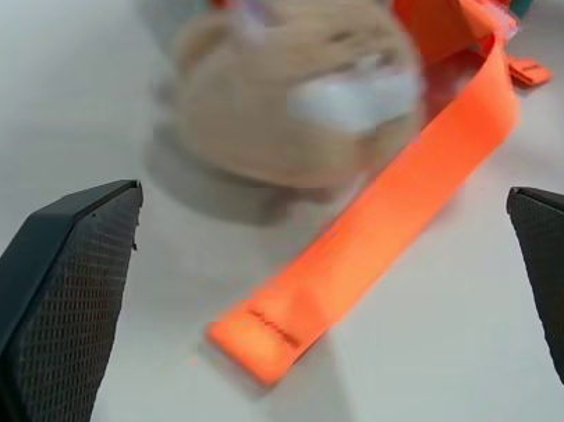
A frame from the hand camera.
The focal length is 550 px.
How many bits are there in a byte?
Eight bits
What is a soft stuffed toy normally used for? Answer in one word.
Play
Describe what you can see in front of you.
A bright orange strap lies diagonally across a pale surface, with a blurry tan plush toy behind it. The dark, textured tips of my gripper show at the left and right edges, and a few red, orange and green things are partly visible at the top.
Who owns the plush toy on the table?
I can't tell from the photo who owns it.
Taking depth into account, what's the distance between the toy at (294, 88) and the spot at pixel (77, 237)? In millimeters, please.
91 mm.
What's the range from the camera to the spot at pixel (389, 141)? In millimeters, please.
164 mm.
